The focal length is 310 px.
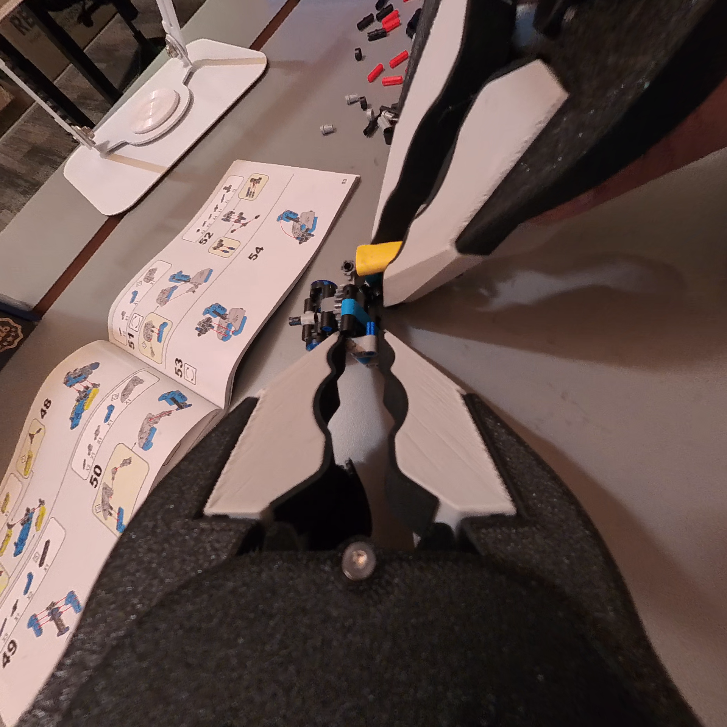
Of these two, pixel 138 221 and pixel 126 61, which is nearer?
pixel 138 221

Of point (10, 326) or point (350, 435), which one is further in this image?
point (10, 326)

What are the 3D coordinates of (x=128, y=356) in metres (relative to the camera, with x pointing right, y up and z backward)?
(-0.164, 0.005, -0.214)

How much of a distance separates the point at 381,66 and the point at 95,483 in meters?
0.360

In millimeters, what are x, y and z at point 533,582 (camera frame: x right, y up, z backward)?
(27, -35, -49)

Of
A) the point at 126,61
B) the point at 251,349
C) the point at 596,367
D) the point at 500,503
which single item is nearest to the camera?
the point at 500,503

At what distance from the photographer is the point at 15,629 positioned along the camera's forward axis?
0.169 meters

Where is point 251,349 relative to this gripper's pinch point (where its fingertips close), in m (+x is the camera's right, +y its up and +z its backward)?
(-0.072, -0.006, -0.042)

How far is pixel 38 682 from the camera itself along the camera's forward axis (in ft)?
0.510

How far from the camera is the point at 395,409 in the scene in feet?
0.353

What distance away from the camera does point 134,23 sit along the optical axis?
6.961ft

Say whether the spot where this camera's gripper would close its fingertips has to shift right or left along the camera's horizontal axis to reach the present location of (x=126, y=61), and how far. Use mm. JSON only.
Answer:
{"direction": "left", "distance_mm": 1602}

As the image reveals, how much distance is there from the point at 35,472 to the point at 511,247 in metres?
0.317

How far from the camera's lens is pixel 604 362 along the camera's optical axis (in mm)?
138

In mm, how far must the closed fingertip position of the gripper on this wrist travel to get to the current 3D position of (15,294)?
365

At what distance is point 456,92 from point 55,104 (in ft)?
6.435

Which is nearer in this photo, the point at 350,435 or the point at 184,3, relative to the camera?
the point at 350,435

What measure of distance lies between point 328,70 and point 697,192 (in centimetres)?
29.1

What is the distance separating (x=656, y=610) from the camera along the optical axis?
0.352 feet

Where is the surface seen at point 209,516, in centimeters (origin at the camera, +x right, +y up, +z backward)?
(-3.2, -3.1, -6.2)

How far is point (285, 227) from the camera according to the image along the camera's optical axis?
219 millimetres

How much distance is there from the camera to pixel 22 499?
0.193 meters

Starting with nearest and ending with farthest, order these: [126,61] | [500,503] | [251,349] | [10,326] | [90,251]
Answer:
[500,503]
[251,349]
[10,326]
[90,251]
[126,61]

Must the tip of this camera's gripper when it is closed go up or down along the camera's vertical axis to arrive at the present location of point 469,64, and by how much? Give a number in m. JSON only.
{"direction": "up", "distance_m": 0.072}

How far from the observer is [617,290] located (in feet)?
0.479

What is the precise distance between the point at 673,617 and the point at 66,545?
0.285 m
